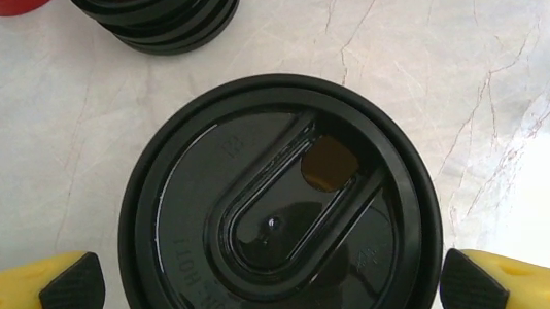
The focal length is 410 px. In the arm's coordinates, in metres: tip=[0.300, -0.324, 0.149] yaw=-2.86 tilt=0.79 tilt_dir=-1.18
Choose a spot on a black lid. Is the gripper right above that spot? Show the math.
Black lid: pixel (279, 227)
Going straight down, the gripper lands at: (279, 270)
Offset right in the picture ≈ 0.000 m
Offset up in the picture ≈ 0.011 m
Picture right, in the arm's axes = (cos(yaw), sin(yaw)) = (cos(-2.86), sin(-2.86)) = (-0.961, -0.278)
Picture up, in the arm's axes = (-sin(yaw), cos(yaw)) = (0.278, -0.961)
Move = offset right × picture right + offset up × picture up = 0.000 × (-0.961, -0.278) + 0.011 × (0.278, -0.961) = (0.003, -0.011) m
Goal = tip + move = (0.300, -0.324) + (0.003, -0.011) = (0.303, -0.335) m
Length of the move = √(0.003² + (-0.011)²) = 0.011 m
Lined up (within 0.02 m)? 0.011 < 0.02, so yes
